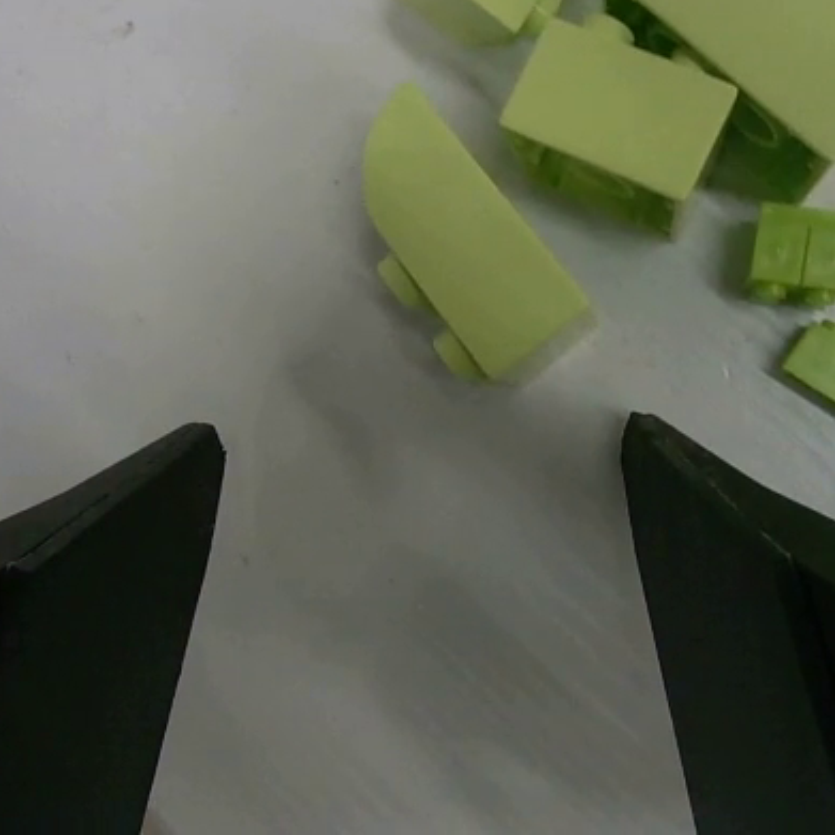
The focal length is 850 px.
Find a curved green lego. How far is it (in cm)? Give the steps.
Location: (468, 259)
Edges: (366, 143), (541, 362)
Apparent size = √((541 - 366)² + (362 - 143)²) = 280 px
True size ≈ 4.4 cm
Depth = focal length × true size / apparent size = 850 × 4.4 / 280 = 13.4 cm
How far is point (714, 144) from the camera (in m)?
0.125
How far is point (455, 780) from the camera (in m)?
0.154
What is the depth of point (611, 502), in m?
0.152
